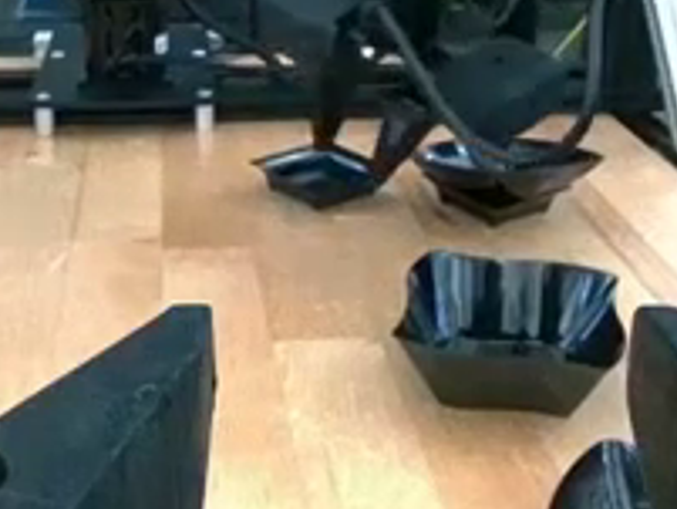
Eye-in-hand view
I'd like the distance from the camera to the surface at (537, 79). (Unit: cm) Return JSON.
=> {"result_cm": 52.3}
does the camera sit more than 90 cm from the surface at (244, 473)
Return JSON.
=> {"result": false}
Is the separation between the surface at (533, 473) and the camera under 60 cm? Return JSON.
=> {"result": true}
